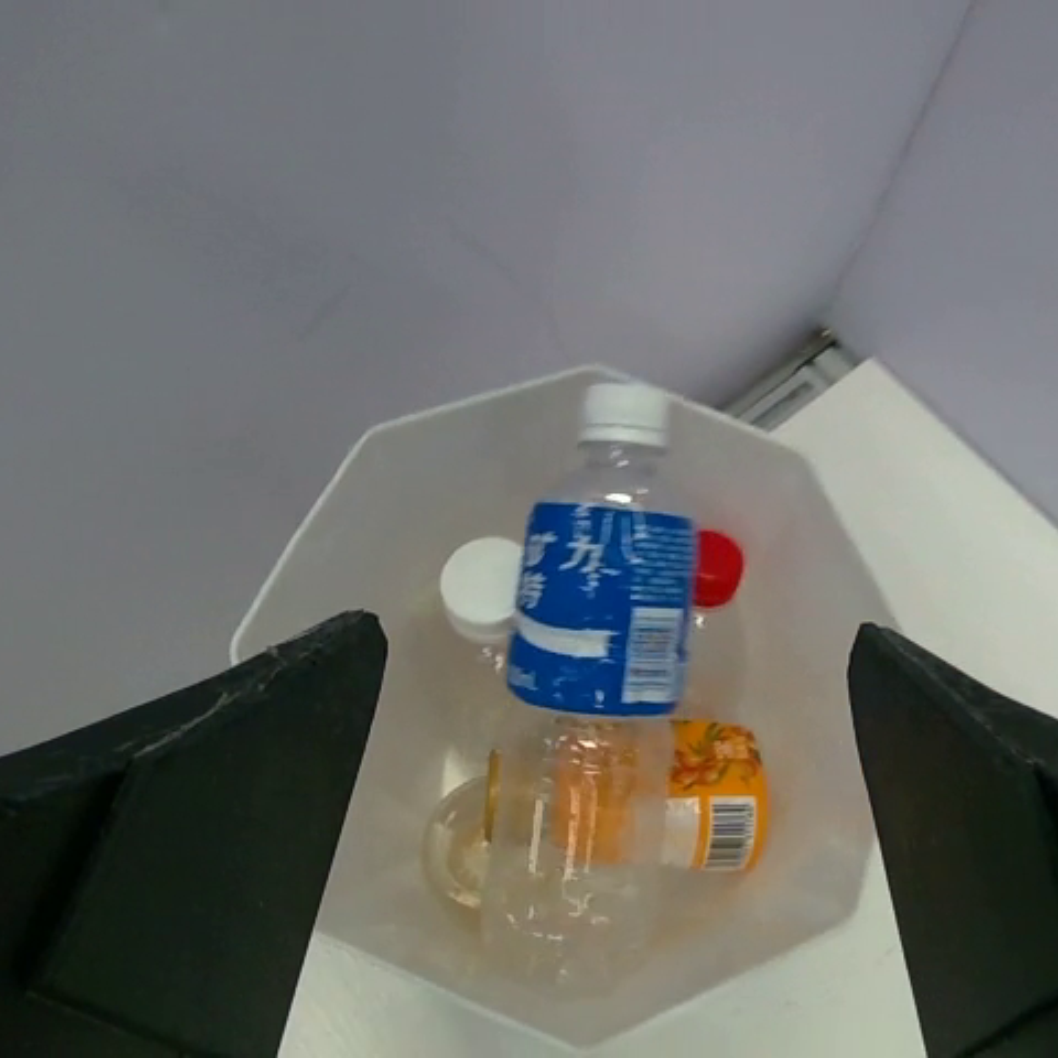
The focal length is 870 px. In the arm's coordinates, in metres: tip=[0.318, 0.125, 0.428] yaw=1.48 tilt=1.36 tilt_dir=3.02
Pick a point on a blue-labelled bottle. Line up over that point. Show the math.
Blue-labelled bottle: at (600, 607)
Spot straight below the gripper: (560, 796)
Error right in the picture ≈ 0.007 m
Error up in the picture ≈ 0.051 m
Picture right, in the arm's axes = (cos(yaw), sin(yaw)) = (cos(1.48), sin(1.48)) = (0.091, 0.996)
Picture up, in the arm's axes = (-sin(yaw), cos(yaw)) = (-0.996, 0.091)
Move = error right × picture right + error up × picture up = 0.007 × (0.091, 0.996) + 0.051 × (-0.996, 0.091) = (-0.050, 0.012) m
New position = tip + move = (0.318, 0.125) + (-0.050, 0.012) = (0.268, 0.137) m
Distance to move = √((-0.050)² + 0.012²) = 0.051 m
Lined up to begin with (within 0.02 m)? 0.051 ≥ 0.02, so no
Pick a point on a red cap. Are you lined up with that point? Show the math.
Red cap: at (715, 569)
Spot straight below the gripper: (560, 796)
Error right in the picture ≈ 0.065 m
Error up in the picture ≈ 0.110 m
Picture right, in the arm's axes = (cos(yaw), sin(yaw)) = (cos(1.48), sin(1.48)) = (0.091, 0.996)
Picture up, in the arm's axes = (-sin(yaw), cos(yaw)) = (-0.996, 0.091)
Move = error right × picture right + error up × picture up = 0.065 × (0.091, 0.996) + 0.110 × (-0.996, 0.091) = (-0.104, 0.075) m
New position = tip + move = (0.318, 0.125) + (-0.104, 0.075) = (0.214, 0.200) m
Distance to move = √((-0.104)² + 0.075²) = 0.128 m
Lined up (within 0.02 m)? 0.128 ≥ 0.02, so no
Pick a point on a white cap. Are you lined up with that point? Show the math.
White cap: at (477, 583)
Spot straight below the gripper: (560, 796)
Error right in the picture ≈ -0.036 m
Error up in the picture ≈ 0.086 m
Picture right, in the arm's axes = (cos(yaw), sin(yaw)) = (cos(1.48), sin(1.48)) = (0.091, 0.996)
Picture up, in the arm's axes = (-sin(yaw), cos(yaw)) = (-0.996, 0.091)
Move = error right × picture right + error up × picture up = -0.036 × (0.091, 0.996) + 0.086 × (-0.996, 0.091) = (-0.089, -0.028) m
New position = tip + move = (0.318, 0.125) + (-0.089, -0.028) = (0.229, 0.097) m
Distance to move = √((-0.089)² + (-0.028)²) = 0.093 m
Lined up (within 0.02 m)? 0.093 ≥ 0.02, so no
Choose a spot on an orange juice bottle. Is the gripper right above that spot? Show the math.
Orange juice bottle: at (704, 801)
Spot straight below the gripper: (560, 796)
Error right in the picture ≈ 0.055 m
Error up in the picture ≈ 0.007 m
Picture right, in the arm's axes = (cos(yaw), sin(yaw)) = (cos(1.48), sin(1.48)) = (0.091, 0.996)
Picture up, in the arm's axes = (-sin(yaw), cos(yaw)) = (-0.996, 0.091)
Move = error right × picture right + error up × picture up = 0.055 × (0.091, 0.996) + 0.007 × (-0.996, 0.091) = (-0.002, 0.055) m
New position = tip + move = (0.318, 0.125) + (-0.002, 0.055) = (0.316, 0.180) m
Distance to move = √((-0.002)² + 0.055²) = 0.055 m
Lined up (within 0.02 m)? 0.055 ≥ 0.02, so no
